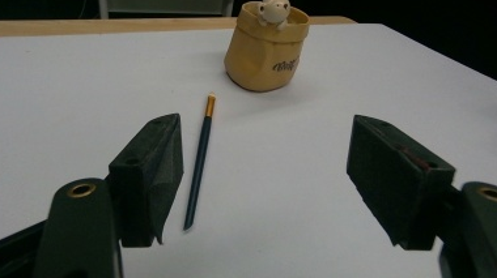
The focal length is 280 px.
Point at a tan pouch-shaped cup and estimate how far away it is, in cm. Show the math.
Location: (262, 59)
Opposite edges: (233, 36), (299, 57)
Apparent span = √((299 − 233)² + (57 − 36)²) = 69 px
Physical span ≈ 7.5 cm
Depth = focal length × physical span / apparent span = 280 × 7.5 / 69 = 30.4 cm
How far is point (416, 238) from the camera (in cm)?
7.2
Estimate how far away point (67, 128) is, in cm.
22.0
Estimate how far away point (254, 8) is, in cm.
31.4
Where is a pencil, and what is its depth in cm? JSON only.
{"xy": [205, 127], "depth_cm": 24.8}
